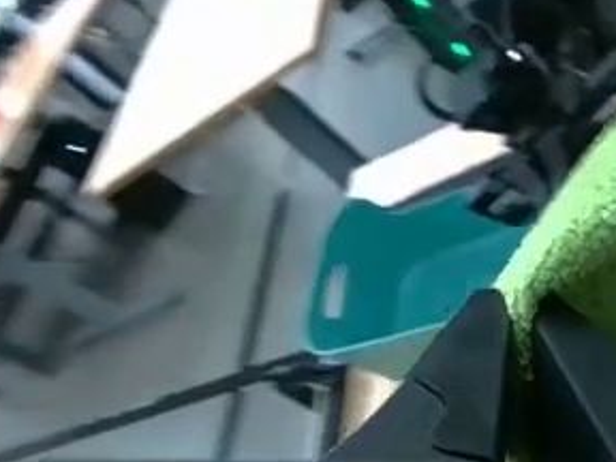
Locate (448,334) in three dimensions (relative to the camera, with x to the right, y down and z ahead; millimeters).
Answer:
(17, 13, 85)

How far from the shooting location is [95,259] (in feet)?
13.96

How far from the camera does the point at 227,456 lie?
7.937 feet

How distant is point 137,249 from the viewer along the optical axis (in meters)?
3.96

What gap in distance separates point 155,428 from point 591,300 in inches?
113.99

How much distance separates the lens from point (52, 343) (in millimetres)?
3936

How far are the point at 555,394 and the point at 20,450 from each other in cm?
385.9

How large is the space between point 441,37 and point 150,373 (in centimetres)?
188.5

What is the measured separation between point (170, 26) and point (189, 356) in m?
1.32

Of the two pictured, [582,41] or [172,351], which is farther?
[172,351]

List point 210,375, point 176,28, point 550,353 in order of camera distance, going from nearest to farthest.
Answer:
point 550,353, point 176,28, point 210,375

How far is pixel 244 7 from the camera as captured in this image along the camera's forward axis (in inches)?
74.19

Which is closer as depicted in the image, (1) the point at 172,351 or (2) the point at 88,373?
(1) the point at 172,351

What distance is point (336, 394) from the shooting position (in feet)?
2.48

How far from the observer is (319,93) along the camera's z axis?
3.31 metres

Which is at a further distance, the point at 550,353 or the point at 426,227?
the point at 426,227

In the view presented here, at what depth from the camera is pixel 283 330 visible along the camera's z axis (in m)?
2.59

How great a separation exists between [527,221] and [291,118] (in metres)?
1.50

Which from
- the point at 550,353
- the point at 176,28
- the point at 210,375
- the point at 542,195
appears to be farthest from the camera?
the point at 210,375

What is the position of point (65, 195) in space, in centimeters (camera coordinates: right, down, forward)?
(-126.6, -19.5, 405.3)

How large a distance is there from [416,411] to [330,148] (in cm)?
198.3

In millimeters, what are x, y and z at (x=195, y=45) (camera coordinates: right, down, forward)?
(-294, -504, 1967)

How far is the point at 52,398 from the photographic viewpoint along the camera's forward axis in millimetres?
3633
